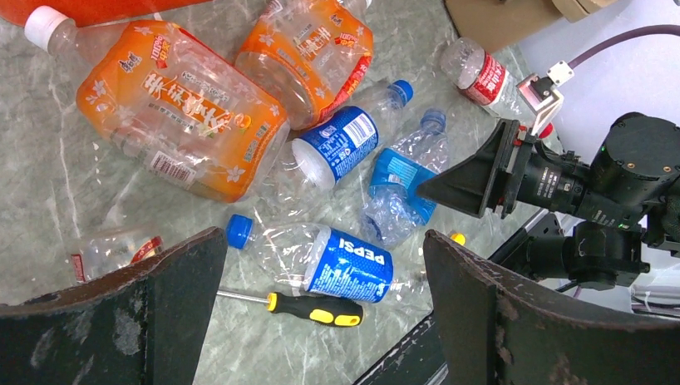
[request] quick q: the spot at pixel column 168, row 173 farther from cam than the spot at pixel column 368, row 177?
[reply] Nope.
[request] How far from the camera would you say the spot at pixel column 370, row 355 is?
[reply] Around 40.1 cm.
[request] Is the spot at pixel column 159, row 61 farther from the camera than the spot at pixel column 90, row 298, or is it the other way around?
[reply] The spot at pixel column 159, row 61.
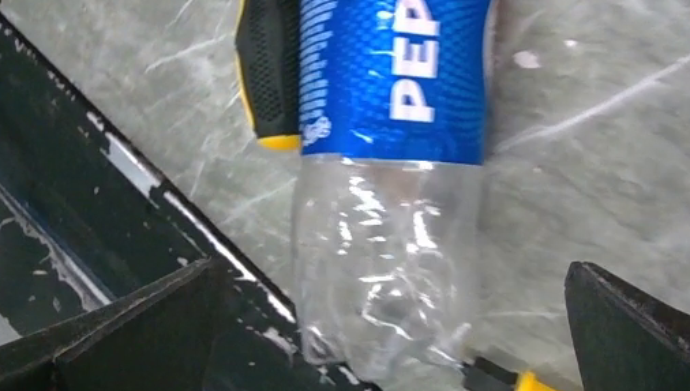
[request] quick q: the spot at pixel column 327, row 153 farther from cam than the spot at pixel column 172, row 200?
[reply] Nope.
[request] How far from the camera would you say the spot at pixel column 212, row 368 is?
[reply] Around 27.0 cm.
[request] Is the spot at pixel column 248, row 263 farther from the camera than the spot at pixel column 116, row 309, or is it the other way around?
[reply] The spot at pixel column 248, row 263.
